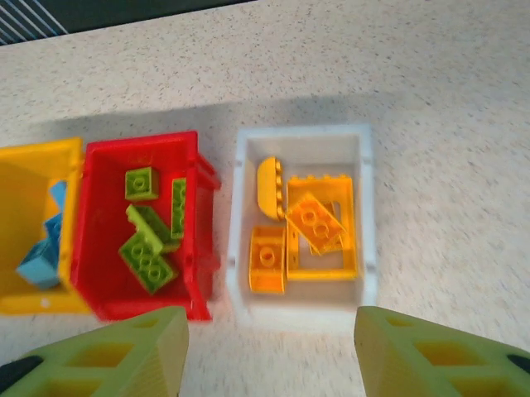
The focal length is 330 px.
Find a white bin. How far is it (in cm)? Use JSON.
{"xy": [313, 306], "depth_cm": 28.6}
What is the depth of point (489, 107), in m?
0.34
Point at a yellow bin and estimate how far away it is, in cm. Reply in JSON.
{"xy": [30, 167], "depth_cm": 37.3}
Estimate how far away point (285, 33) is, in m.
0.41
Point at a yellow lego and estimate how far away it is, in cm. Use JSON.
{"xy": [267, 243], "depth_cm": 30.7}
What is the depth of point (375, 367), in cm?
7.9
